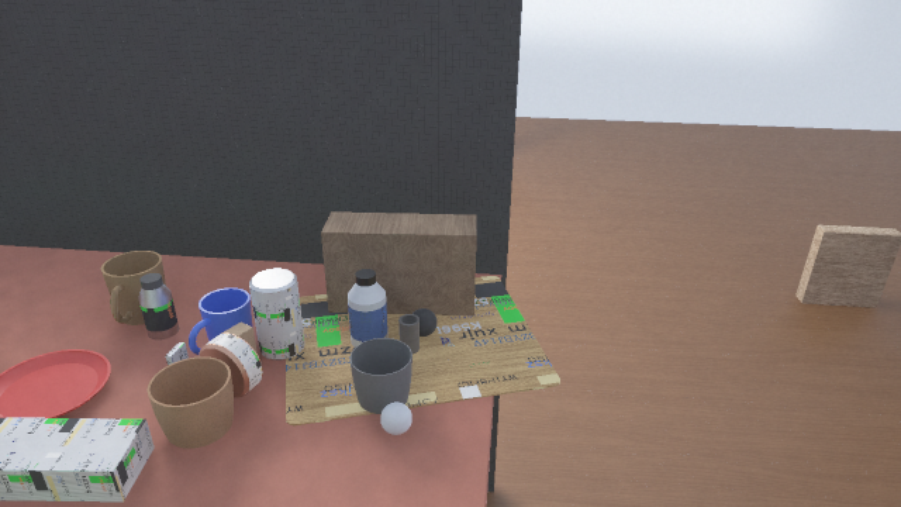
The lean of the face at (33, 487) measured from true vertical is 0°.
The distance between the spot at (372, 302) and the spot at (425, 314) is 9.2 cm.
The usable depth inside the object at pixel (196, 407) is 6.7 cm.
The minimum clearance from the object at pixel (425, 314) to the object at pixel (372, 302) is 3.4 cm.
